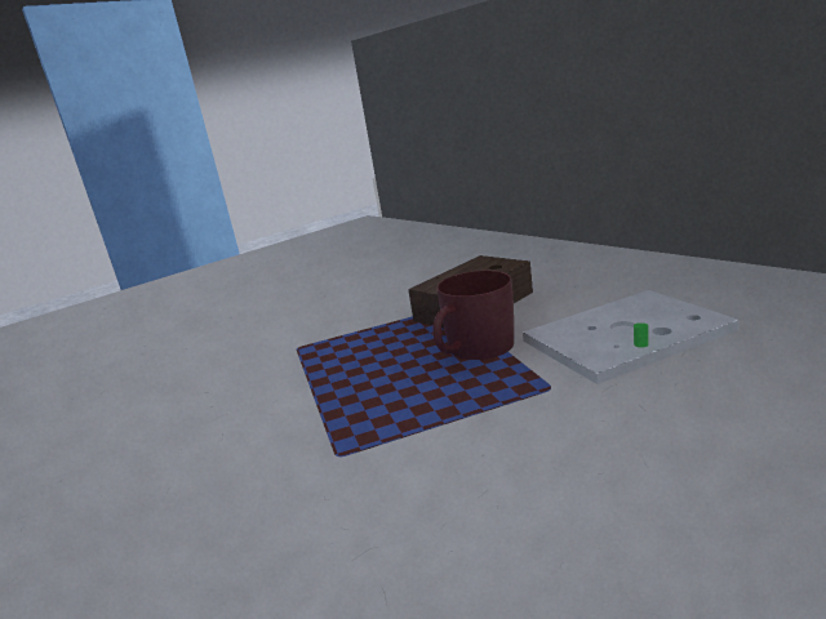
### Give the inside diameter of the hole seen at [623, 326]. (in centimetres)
3.1 cm

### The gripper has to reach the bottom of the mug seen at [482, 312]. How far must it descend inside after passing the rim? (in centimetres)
8.6 cm

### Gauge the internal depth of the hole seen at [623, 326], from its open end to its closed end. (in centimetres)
0.6 cm

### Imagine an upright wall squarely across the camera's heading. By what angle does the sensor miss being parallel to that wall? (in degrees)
21 degrees

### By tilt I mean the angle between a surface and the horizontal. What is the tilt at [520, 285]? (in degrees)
90 degrees

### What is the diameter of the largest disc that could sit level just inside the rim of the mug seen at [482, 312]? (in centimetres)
9.1 cm

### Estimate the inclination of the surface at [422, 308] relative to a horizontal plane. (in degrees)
90 degrees

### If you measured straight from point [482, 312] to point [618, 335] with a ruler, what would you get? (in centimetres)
16.8 cm

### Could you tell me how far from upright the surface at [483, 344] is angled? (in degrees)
5 degrees

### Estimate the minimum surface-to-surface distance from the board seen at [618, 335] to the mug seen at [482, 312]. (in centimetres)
1.1 cm

